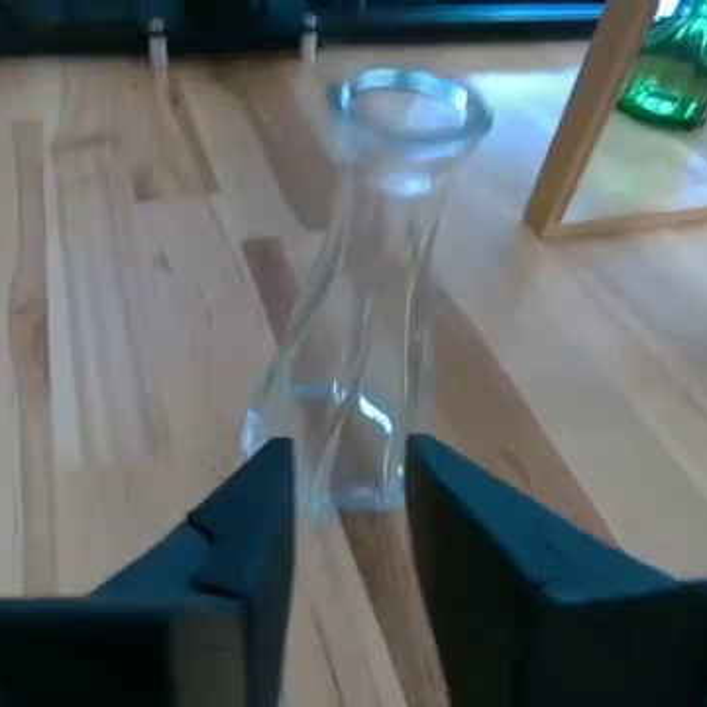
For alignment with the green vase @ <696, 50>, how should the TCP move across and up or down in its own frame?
right 0.252 m, up 0.097 m
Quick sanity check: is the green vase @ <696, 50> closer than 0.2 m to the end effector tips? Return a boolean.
false
